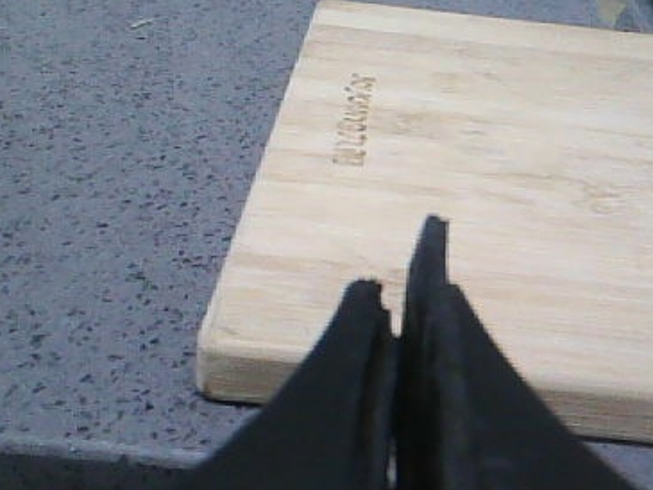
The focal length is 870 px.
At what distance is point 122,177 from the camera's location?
0.29 meters

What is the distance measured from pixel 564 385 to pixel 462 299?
9.4 cm

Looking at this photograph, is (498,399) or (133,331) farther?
(133,331)

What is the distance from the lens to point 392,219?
0.25 metres

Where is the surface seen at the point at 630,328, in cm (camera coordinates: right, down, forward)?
(7.4, 2.1, 21.3)

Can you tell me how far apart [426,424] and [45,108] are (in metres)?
0.26

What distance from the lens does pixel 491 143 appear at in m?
0.29

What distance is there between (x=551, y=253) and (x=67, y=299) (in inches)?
5.04

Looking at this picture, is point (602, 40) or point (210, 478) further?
point (602, 40)

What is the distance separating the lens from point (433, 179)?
0.27m

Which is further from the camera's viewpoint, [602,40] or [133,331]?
[602,40]

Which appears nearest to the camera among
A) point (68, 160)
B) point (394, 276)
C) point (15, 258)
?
point (394, 276)

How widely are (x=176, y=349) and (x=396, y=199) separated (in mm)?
75

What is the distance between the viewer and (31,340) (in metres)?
0.22

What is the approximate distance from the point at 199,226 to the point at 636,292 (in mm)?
127

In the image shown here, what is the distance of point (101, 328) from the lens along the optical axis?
0.23 metres

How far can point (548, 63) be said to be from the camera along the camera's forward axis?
0.35 meters

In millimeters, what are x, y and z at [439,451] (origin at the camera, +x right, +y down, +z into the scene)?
(11, 20, 88)

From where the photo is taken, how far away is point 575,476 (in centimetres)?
7.5

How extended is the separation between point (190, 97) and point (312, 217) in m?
0.12

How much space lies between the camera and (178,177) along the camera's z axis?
290 millimetres

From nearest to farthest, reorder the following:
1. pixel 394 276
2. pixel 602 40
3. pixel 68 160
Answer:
1. pixel 394 276
2. pixel 68 160
3. pixel 602 40

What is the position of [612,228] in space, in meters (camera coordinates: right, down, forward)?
(0.083, -0.005, 0.249)
